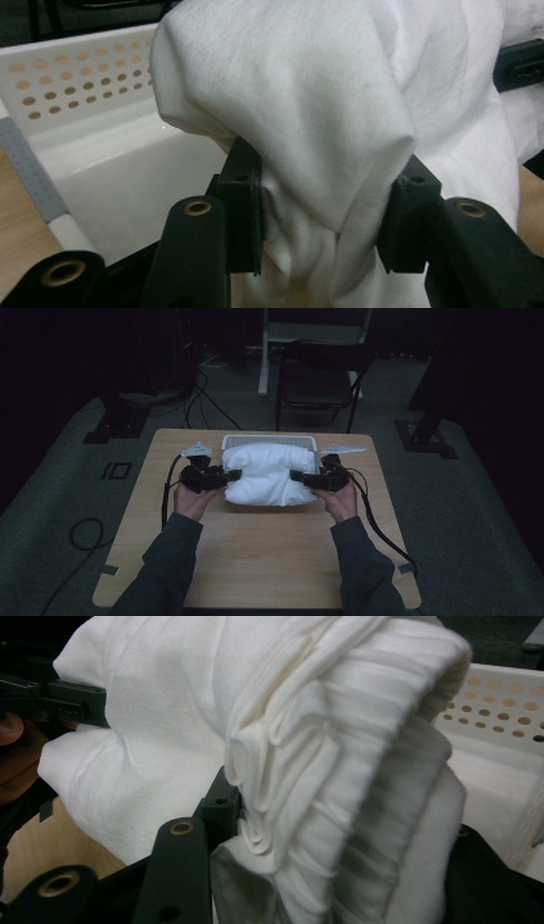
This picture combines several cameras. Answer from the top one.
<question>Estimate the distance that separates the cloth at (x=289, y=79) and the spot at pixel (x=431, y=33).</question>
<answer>2.0 inches.</answer>
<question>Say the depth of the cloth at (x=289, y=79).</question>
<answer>3.1 inches.</answer>
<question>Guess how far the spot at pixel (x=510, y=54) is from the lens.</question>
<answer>6.5 inches.</answer>
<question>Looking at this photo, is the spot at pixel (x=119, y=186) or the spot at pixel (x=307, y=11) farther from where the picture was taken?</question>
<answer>The spot at pixel (x=119, y=186).</answer>
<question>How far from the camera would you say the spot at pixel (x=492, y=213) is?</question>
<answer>2.7 inches.</answer>
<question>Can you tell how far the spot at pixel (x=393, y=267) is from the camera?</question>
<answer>3.1 inches.</answer>
